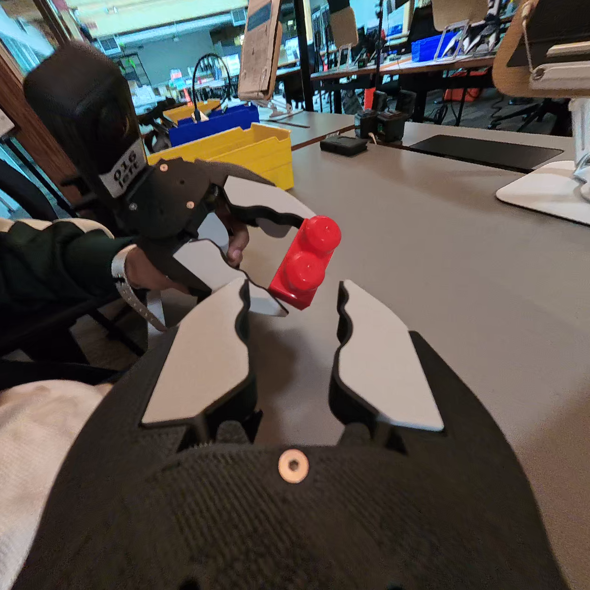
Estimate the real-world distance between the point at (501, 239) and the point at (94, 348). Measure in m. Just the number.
1.636
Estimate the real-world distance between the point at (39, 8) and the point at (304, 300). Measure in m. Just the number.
6.429
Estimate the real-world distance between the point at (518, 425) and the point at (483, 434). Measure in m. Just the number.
0.157
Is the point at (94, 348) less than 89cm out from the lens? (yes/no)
no
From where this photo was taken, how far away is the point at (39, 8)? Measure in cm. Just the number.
353.2
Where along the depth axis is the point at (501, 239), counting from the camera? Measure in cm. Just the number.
29.8
